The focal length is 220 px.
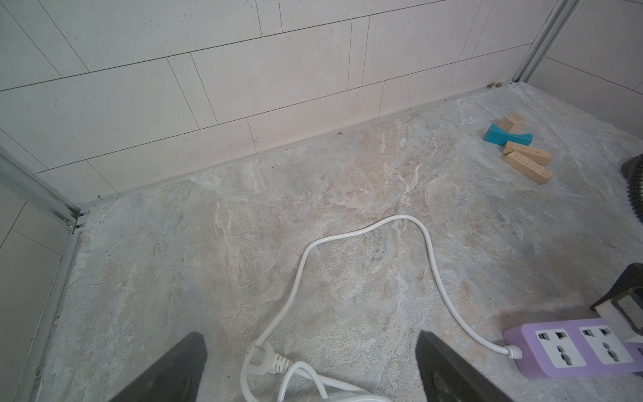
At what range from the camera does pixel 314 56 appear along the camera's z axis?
1.452 feet

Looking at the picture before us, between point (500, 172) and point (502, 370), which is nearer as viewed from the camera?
point (502, 370)

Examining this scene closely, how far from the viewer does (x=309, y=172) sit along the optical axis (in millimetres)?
456

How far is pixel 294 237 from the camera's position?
37.0cm

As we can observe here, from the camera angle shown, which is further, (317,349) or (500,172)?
(500,172)

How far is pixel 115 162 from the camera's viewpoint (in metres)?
0.432

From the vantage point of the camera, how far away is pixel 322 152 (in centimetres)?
49.1

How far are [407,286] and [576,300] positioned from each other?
0.710 ft

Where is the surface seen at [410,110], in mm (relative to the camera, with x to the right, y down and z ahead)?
(245, -236, 566)

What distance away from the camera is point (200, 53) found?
1.237 ft

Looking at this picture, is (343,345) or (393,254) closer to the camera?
(343,345)

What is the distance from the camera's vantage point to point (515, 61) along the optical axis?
0.615 m

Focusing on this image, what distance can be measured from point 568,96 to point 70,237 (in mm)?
1163

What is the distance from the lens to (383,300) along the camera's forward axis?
0.305 meters

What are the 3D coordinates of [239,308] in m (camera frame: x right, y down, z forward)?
(-0.100, 0.125, 0.310)

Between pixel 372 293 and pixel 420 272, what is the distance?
0.256 feet

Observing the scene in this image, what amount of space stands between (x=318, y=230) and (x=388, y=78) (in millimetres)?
390
